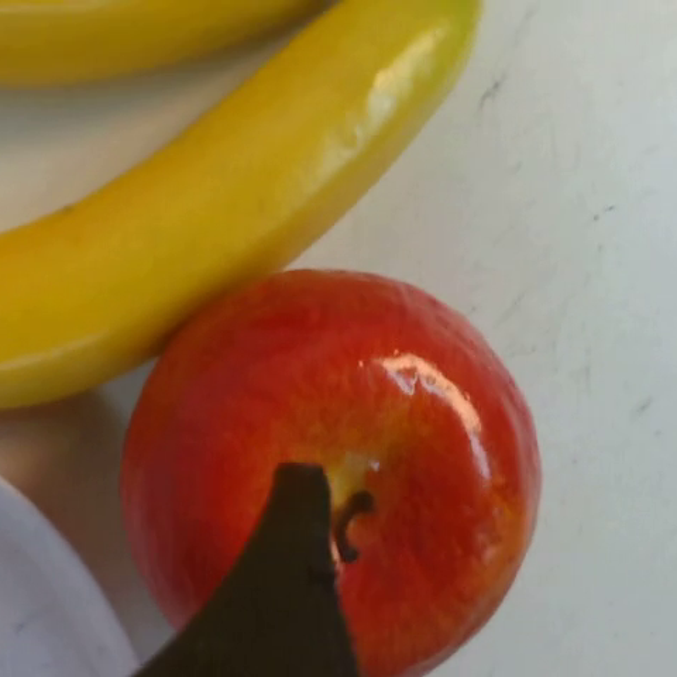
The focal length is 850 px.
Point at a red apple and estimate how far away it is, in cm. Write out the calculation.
Pixel: (346, 373)
Edge pixels: (136, 413), (535, 520)
Size in pixels = √((535 − 136)² + (520 − 413)²) = 413 px
Real size ≈ 7.2 cm
Distance from the camera = focal length × real size / size in pixels = 850 × 7.2 / 413 = 14.8 cm
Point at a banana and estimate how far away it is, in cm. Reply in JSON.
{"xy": [33, 313], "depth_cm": 17.0}
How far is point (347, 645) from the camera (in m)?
0.067
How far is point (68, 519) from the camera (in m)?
0.207
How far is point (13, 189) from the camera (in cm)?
20.5
